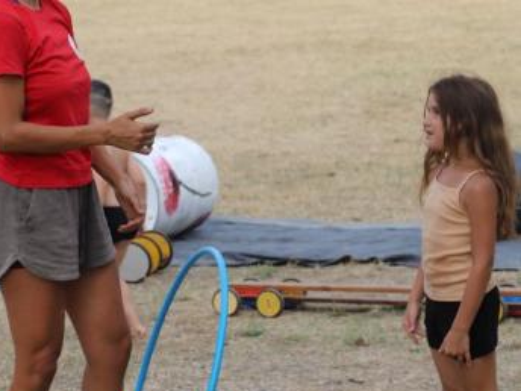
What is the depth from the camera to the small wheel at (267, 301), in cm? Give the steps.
Edges: (255, 303), (284, 303)
True size across the line of sight ≈ 15.3 cm
Apparent size = 284 - 255 = 29 px
Focal length ≈ 2940 px
Depth = focal length * true size / apparent size = 2940 * 15.3 / 29 = 1551.1 cm
